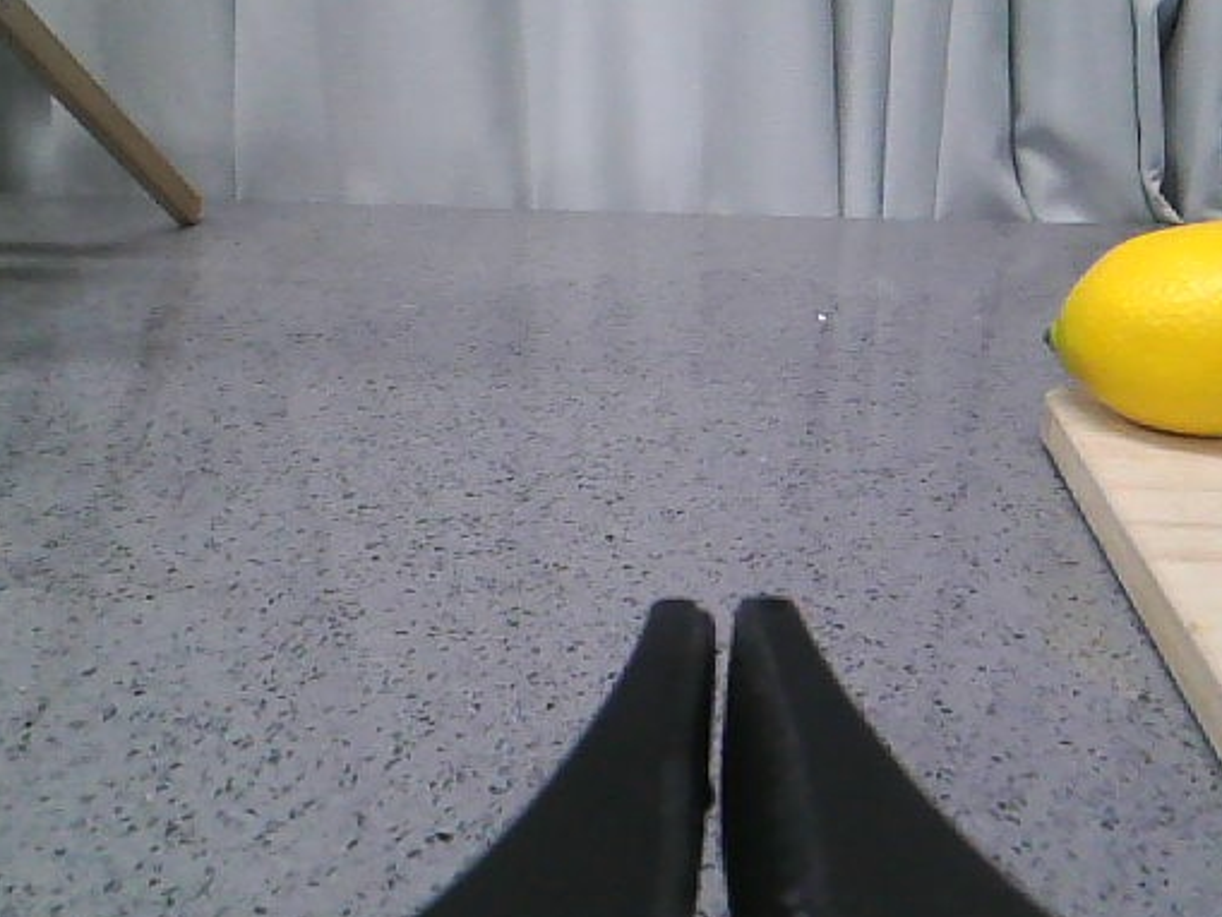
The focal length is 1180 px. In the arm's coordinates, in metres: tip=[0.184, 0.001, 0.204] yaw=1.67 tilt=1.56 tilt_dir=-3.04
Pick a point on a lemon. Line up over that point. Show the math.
Lemon: pixel (1215, 325)
Where the gripper would land: below the picture
Gap right in the picture ≈ 0.146 m
Gap up in the picture ≈ 0.225 m
Picture right, in the arm's axes = (cos(yaw), sin(yaw)) = (cos(1.67), sin(1.67)) = (-0.099, 0.995)
Picture up, in the arm's axes = (-sin(yaw), cos(yaw)) = (-0.995, -0.099)
Move = gap right × picture right + gap up × picture up = 0.146 × (-0.099, 0.995) + 0.225 × (-0.995, -0.099) = (-0.238, 0.123) m
Goal = tip + move = (0.184, 0.001) + (-0.238, 0.123) = (-0.054, 0.124) m
Distance to move = √((-0.238)² + 0.123²) = 0.268 m
Lined up before the move (within 0.02 m)? 0.268 ≥ 0.02, so no
